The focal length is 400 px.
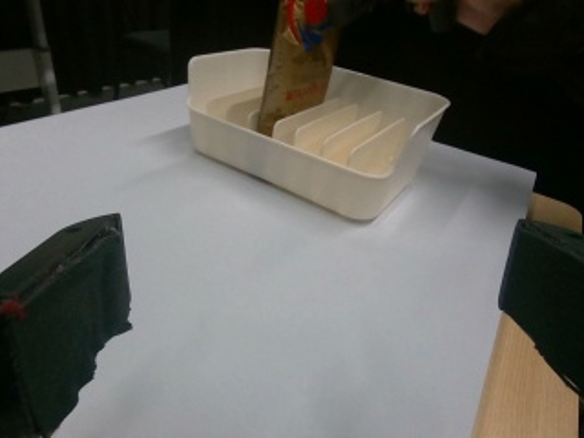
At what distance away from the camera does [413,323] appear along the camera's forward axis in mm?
260

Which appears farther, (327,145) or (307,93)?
(307,93)

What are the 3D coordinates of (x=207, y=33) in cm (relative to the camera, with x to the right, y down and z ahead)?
(-30.3, -66.1, 139.8)

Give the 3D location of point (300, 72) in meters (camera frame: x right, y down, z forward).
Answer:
(0.007, -0.135, 0.363)

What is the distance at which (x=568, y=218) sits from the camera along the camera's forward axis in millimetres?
462

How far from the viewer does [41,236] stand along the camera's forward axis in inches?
10.88

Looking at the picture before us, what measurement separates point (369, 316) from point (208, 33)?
139.2 cm

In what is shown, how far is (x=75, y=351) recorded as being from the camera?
0.222ft

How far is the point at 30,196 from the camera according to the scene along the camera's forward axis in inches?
12.37

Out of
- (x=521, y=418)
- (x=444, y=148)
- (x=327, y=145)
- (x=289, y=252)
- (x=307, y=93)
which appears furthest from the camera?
(x=444, y=148)

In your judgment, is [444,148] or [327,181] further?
[444,148]

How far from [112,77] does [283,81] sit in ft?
7.704

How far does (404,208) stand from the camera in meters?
0.385

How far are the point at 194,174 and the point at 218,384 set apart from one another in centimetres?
22.8

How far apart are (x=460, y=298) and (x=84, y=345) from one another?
271 mm

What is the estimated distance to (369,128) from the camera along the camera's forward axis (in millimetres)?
400

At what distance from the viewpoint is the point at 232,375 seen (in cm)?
20.9

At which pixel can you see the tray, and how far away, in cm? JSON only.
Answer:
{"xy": [320, 172], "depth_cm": 33.8}
